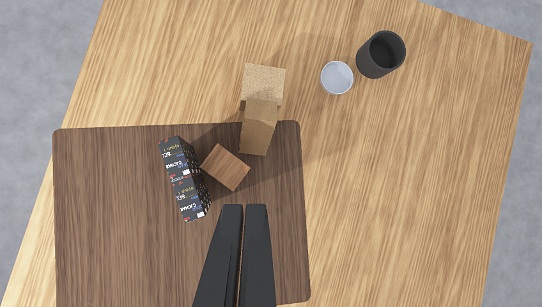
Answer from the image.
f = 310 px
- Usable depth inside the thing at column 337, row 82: 0.5 inches
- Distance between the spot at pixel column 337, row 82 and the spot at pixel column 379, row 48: 4.4 inches
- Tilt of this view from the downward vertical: 9°
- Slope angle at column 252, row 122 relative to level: 63°
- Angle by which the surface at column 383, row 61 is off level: 0°
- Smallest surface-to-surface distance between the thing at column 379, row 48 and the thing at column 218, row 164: 11.5 inches
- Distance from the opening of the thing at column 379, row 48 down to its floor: 1.9 inches
